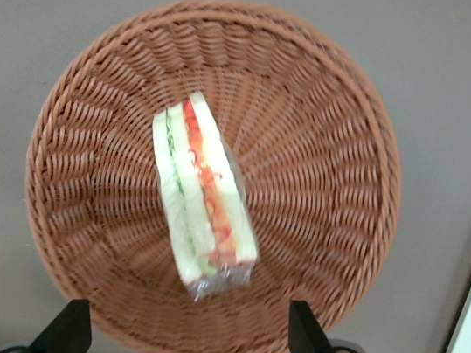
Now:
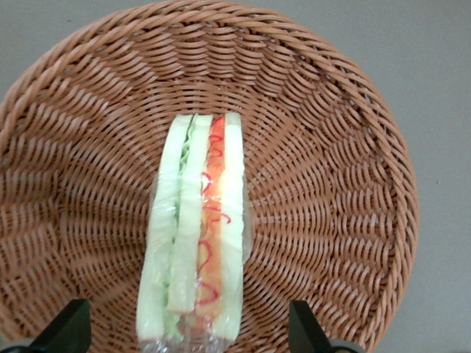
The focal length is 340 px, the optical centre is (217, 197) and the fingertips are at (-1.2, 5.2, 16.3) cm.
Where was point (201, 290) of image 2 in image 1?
[217, 234]
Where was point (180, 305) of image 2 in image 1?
[203, 248]
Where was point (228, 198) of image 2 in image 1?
[214, 160]
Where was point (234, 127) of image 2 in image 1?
[201, 104]
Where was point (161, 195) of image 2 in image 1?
[163, 180]
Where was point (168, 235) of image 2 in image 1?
[178, 205]
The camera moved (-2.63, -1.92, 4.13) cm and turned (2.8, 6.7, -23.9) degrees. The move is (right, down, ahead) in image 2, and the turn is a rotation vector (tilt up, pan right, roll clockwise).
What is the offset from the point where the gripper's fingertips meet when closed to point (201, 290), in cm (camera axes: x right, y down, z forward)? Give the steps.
In image 1: (217, 234)
Lens distortion: small
With the camera's turn undone = (217, 234) rotated by (-2.8, -6.7, 23.9) degrees = (159, 239)
Parallax in y = 239 - 290 = -51 px
Pixels from centre = 239 - 197 = 42 px
Depth = (focal length * move down - pixels from centre * move ahead) / parallax = (340 * (-1.92) - 42 * 4.13) / (-51) = (-652.8 - 173.46) / (-51) = -826.26 / (-51) = 16.2 cm
Right of the camera = (x - centre x) * depth / focal length = (201 - 217) * 16.2 / 340 = -0.8 cm
Down from the camera = (y - centre y) * depth / focal length = (290 - 197) * 16.2 / 340 = 4.4 cm
Offset = (right, down, depth) - fingertips = (-0.8, 4.4, 16.2) - (-1.2, 5.2, 16.3) = (0.4, -0.8, -0.1) cm
Would closing now pinch that exact spot? yes
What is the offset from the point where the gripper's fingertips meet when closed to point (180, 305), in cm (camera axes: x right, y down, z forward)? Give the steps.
In image 1: (203, 248)
Lens distortion: small
With the camera's turn undone = (203, 248) rotated by (-2.8, -6.7, 23.9) degrees = (140, 247)
Parallax in y = 247 - 305 = -58 px
Pixels from centre = 247 - 197 = 50 px
Depth = (focal length * move down - pixels from centre * move ahead) / parallax = (340 * (-1.92) - 50 * 4.13) / (-58) = (-652.8 - 206.5) / (-58) = -859.3 / (-58) = 14.8 cm
Right of the camera = (x - centre x) * depth / focal length = (180 - 217) * 14.8 / 340 = -1.6 cm
Down from the camera = (y - centre y) * depth / focal length = (305 - 197) * 14.8 / 340 = 4.7 cm
Offset = (right, down, depth) - fingertips = (-1.6, 4.7, 14.8) - (-1.2, 5.2, 16.3) = (-0.4, -0.5, -1.5) cm
Would closing now pinch that exact spot? yes
